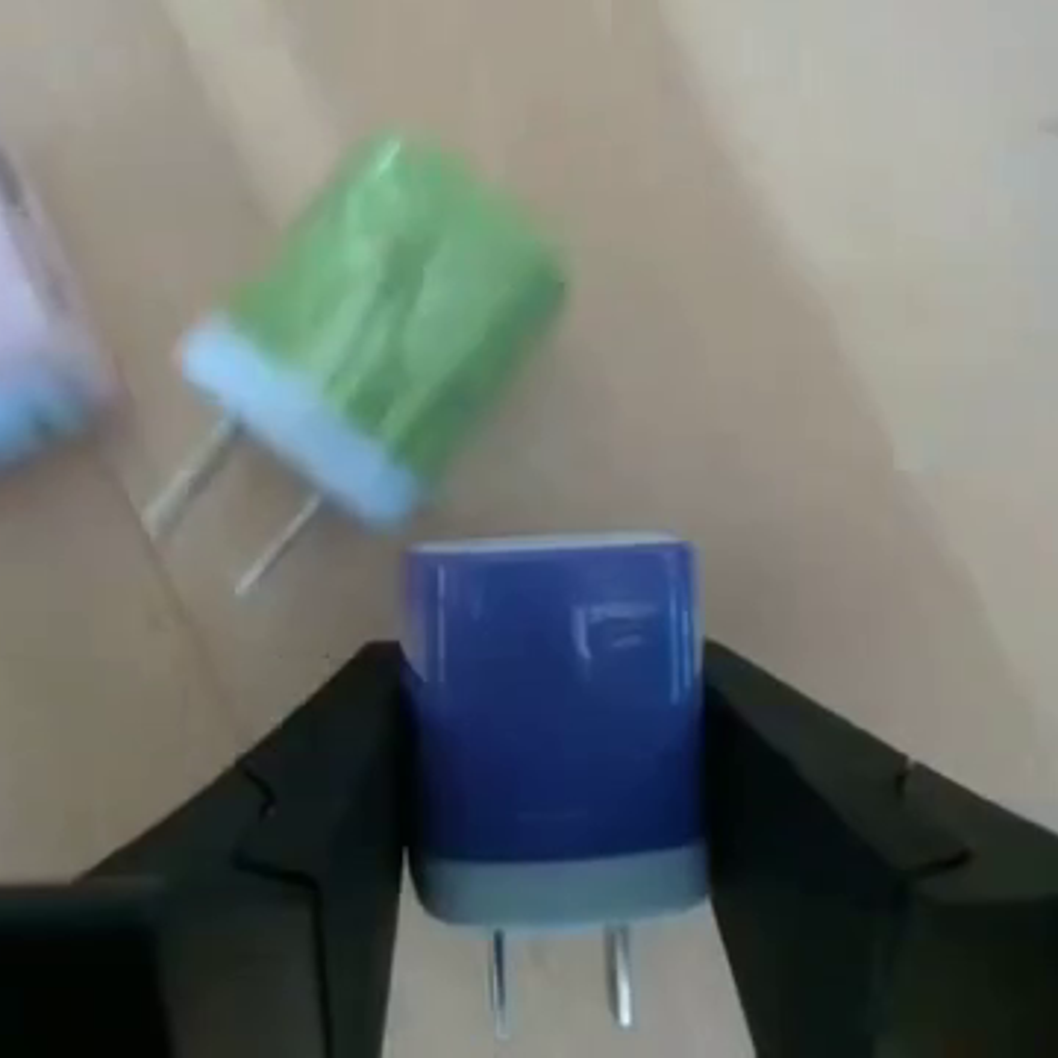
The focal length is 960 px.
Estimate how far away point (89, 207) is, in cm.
12.4
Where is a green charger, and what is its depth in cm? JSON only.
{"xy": [383, 295], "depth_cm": 9.8}
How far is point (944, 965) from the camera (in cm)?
5.5
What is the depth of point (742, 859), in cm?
8.5
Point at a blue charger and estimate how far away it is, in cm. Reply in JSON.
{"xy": [553, 706], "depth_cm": 8.6}
